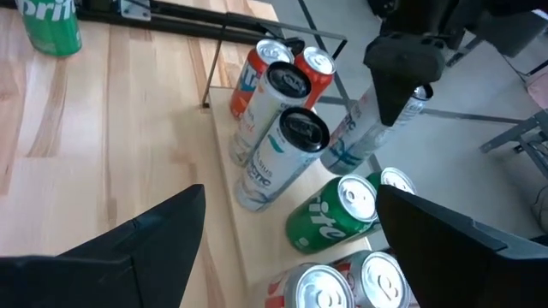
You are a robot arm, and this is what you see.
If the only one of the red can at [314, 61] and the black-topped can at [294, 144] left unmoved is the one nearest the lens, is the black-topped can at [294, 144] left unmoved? Yes
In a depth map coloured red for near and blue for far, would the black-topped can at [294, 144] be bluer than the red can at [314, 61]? No
